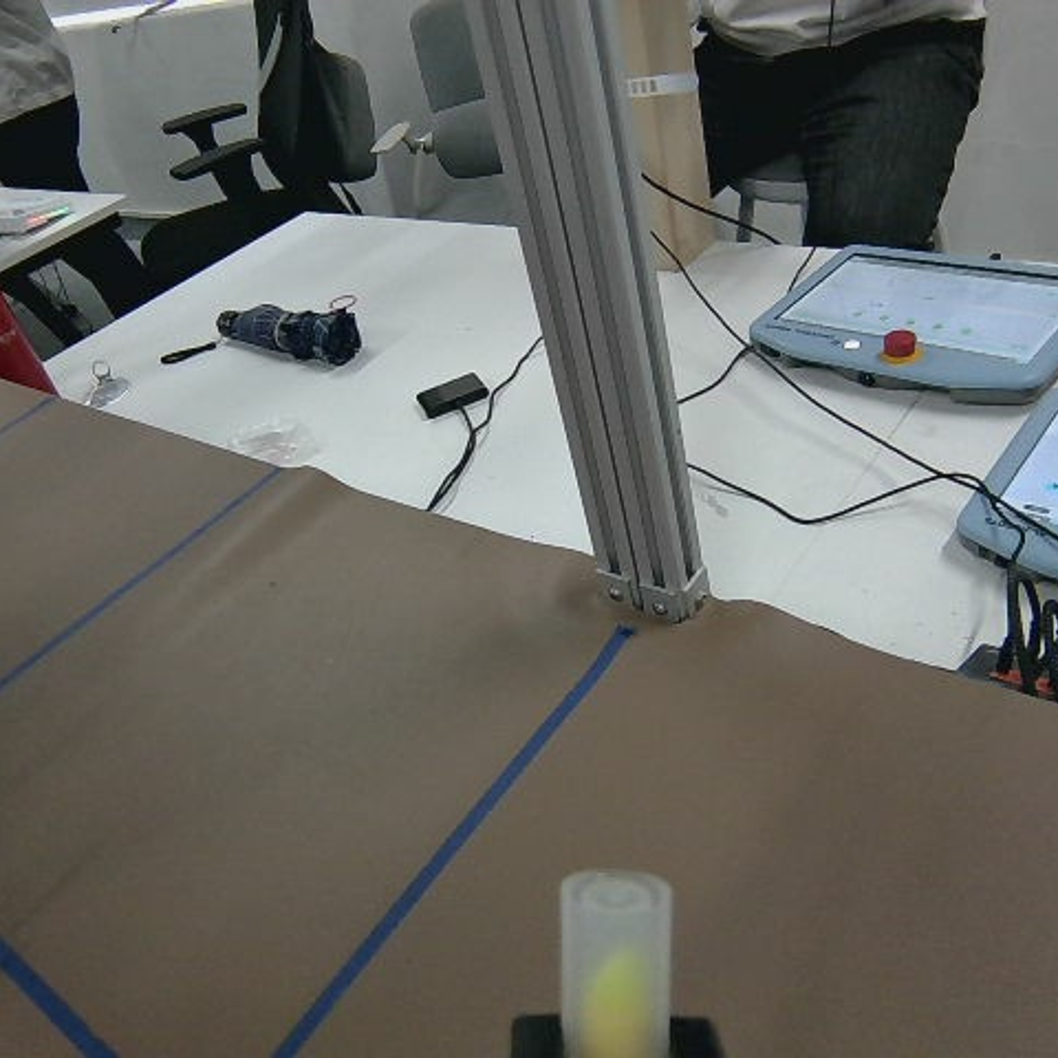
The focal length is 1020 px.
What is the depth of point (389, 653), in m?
0.674
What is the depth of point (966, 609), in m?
0.729
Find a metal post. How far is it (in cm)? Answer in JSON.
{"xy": [549, 54], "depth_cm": 44.1}
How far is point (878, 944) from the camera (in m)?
0.450
